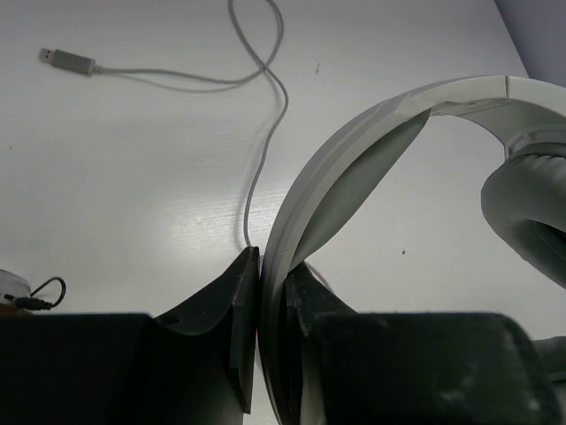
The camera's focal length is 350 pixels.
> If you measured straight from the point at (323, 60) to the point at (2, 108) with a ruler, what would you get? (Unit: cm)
36
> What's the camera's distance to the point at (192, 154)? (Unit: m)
0.36
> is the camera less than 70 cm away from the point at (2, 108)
Yes
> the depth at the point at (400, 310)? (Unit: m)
0.40
